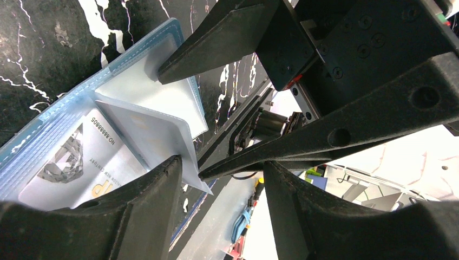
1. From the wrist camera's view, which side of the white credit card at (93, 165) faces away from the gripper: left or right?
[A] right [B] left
B
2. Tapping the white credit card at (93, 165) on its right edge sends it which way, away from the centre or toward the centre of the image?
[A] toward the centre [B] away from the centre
B
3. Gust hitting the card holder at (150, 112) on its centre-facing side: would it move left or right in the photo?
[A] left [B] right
A
